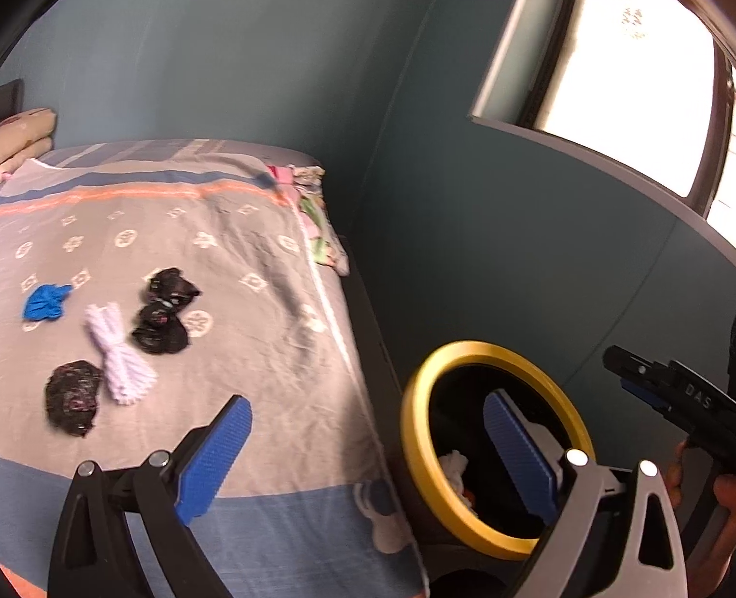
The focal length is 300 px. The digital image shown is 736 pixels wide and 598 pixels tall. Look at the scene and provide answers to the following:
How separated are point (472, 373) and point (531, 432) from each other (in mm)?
294

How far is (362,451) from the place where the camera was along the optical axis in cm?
27.0

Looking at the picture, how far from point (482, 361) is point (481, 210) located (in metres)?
0.478

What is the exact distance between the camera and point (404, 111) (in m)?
1.208

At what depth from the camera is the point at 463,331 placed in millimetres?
721

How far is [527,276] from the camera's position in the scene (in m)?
0.545

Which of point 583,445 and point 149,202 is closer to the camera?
point 583,445

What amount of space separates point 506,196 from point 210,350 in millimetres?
664

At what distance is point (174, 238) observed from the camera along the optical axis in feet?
1.415

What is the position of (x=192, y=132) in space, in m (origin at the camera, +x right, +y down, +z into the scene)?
(-0.929, -0.899, 1.195)

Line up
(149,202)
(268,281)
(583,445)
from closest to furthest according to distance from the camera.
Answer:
1. (583,445)
2. (268,281)
3. (149,202)

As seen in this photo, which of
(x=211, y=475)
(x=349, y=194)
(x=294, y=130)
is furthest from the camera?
(x=349, y=194)

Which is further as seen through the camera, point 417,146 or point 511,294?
point 417,146

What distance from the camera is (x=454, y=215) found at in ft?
2.656

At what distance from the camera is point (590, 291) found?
39.9 centimetres

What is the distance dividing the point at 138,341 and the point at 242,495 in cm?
21.5

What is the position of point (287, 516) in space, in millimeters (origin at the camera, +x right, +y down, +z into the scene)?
(-67, 180, 192)

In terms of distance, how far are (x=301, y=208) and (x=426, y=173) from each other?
1.701 feet

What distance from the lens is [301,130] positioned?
4.461 ft

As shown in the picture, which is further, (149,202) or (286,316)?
(149,202)

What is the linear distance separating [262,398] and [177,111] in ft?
5.366

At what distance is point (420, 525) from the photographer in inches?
8.96

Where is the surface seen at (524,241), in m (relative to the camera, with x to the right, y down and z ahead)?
(0.329, -0.126, 0.557)
